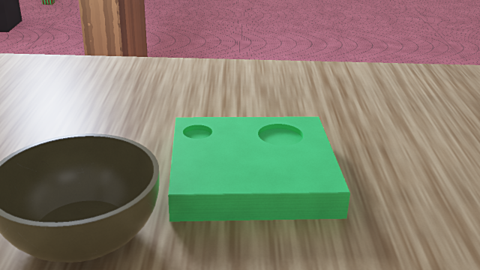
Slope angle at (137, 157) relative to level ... 85 deg
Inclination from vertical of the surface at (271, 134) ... 90 deg
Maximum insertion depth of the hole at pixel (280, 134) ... 0.004 m
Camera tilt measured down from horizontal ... 29 deg
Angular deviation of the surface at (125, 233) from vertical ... 17 deg
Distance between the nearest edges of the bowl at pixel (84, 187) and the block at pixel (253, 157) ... 0.009 m
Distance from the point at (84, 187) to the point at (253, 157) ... 0.112 m
